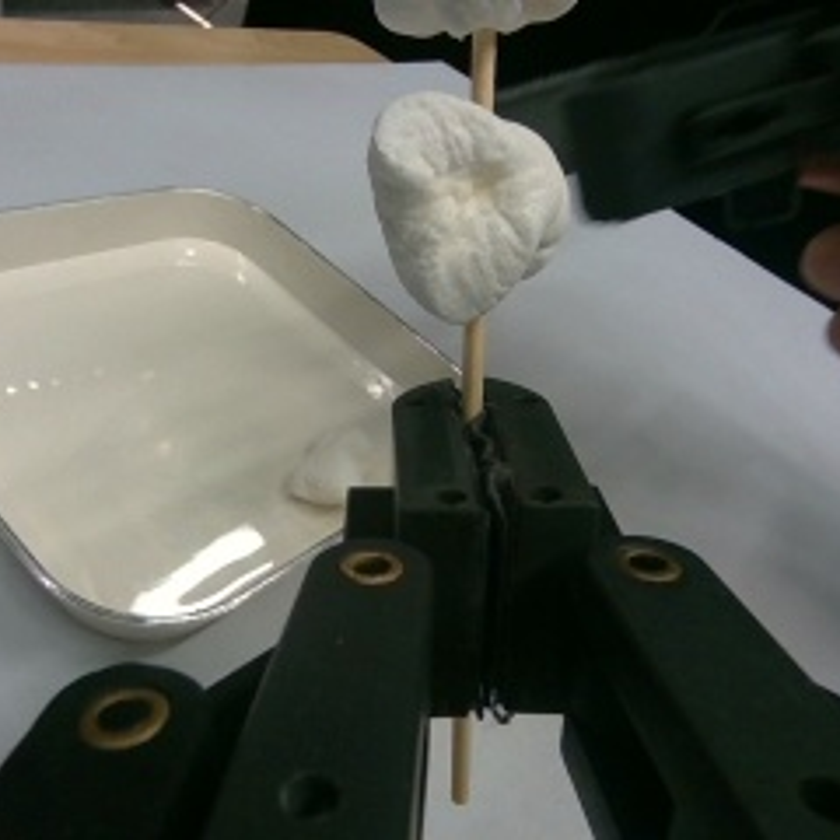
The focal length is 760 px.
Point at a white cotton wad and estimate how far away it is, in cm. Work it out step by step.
Position in the image: (467, 169)
Endpoints: (417, 95), (512, 286)
Apparent size = sqrt((512 - 417)^2 + (286 - 95)^2) = 213 px
Actual size ≈ 2.8 cm
Depth = focal length * actual size / apparent size = 760 * 2.8 / 213 = 10.0 cm
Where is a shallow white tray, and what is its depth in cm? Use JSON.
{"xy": [120, 344], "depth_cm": 23.7}
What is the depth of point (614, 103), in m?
0.138
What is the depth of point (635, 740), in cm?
6.4
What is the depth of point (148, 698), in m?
0.059
